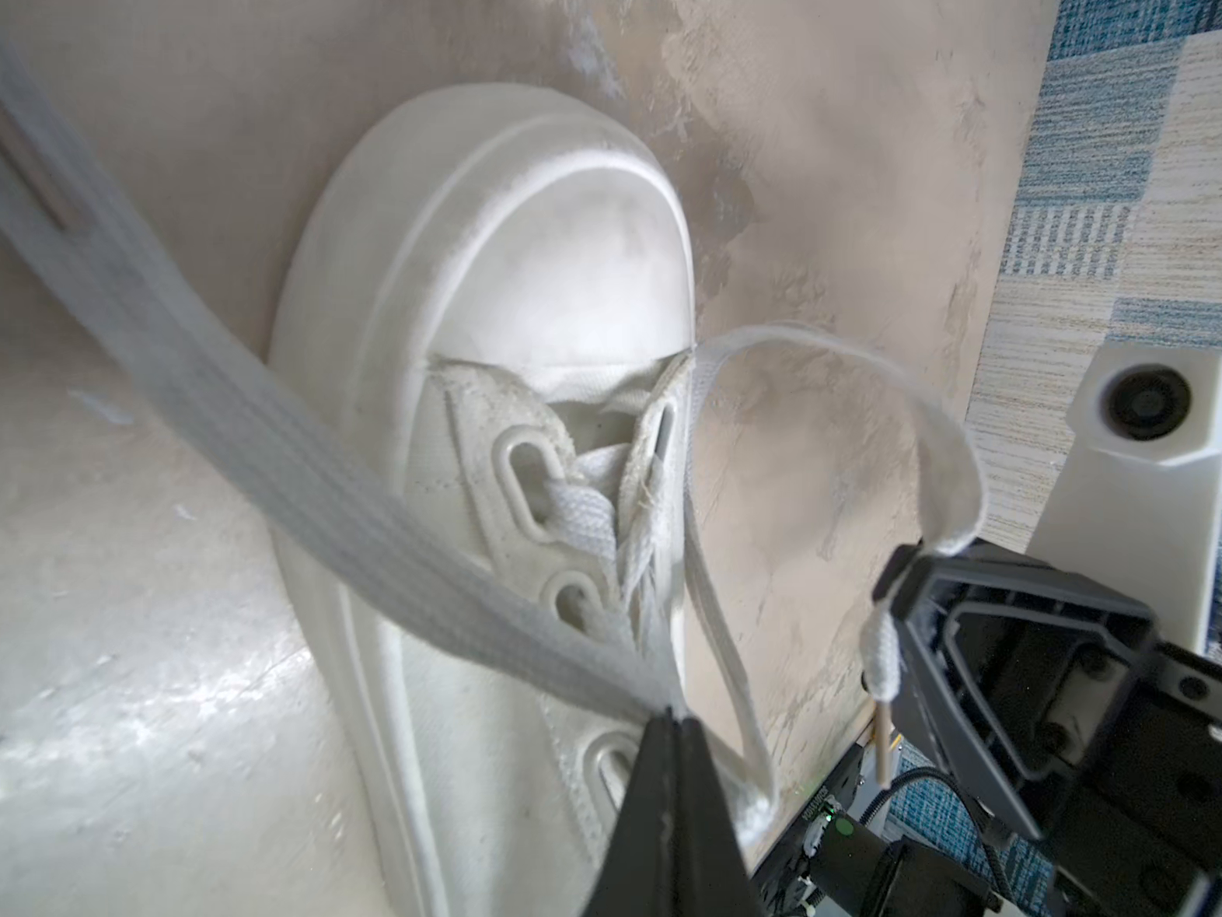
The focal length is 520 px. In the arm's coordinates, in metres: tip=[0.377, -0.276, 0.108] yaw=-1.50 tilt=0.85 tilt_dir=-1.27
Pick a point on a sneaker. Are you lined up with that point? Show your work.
Sneaker: at (525, 267)
Spot straight below the gripper: (619, 713)
Error right in the image ~ 0.003 m
Error up in the image ~ 0.079 m
Image right, in the arm's axes = (cos(yaw), sin(yaw)) = (cos(-1.50), sin(-1.50)) = (0.071, -0.997)
Image up, in the arm's axes = (-sin(yaw), cos(yaw)) = (0.997, 0.071)
Move = error right * image right + error up * image up = 0.003 * (0.071, -0.997) + 0.079 * (0.997, 0.071) = (0.079, 0.003) m
New position = tip + move = (0.377, -0.276) + (0.079, 0.003) = (0.456, -0.273) m
Distance to move = sqrt(0.079**2 + 0.003**2) = 0.079 m
Lined up (within 0.02 m)? 0.079 >= 0.02, so no
